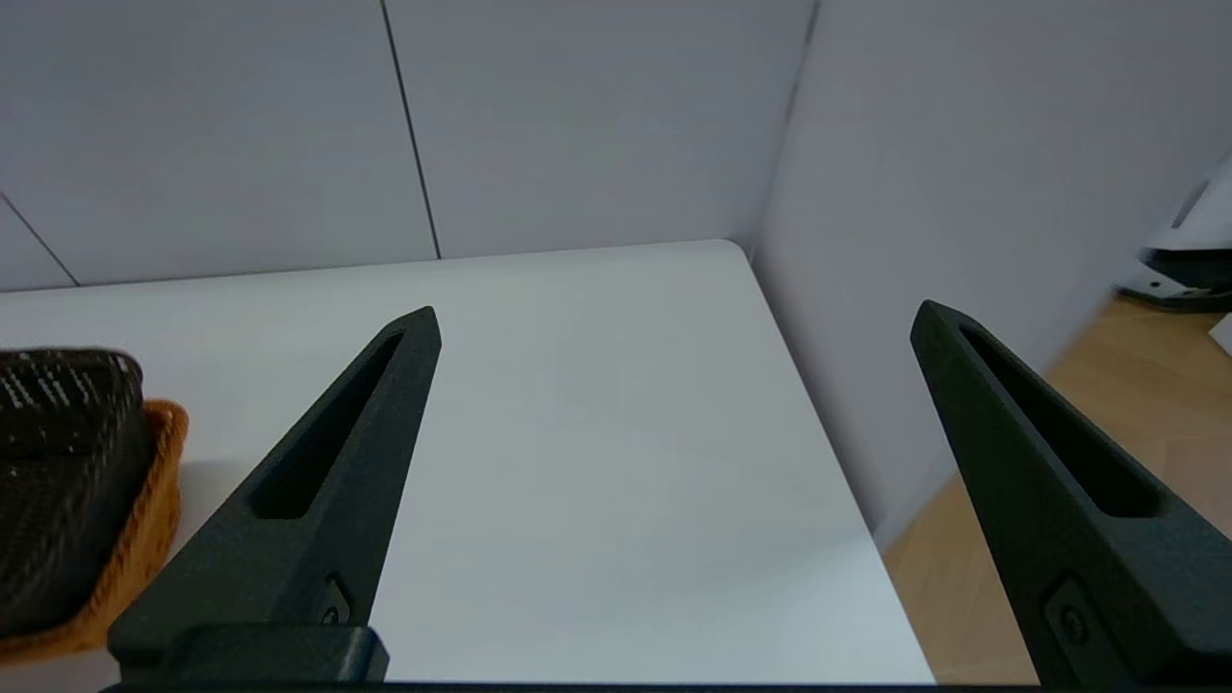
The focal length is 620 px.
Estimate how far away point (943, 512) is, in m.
1.294
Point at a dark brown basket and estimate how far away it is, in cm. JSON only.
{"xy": [74, 426], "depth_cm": 49.5}
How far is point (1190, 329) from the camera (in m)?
1.649
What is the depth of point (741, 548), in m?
0.529
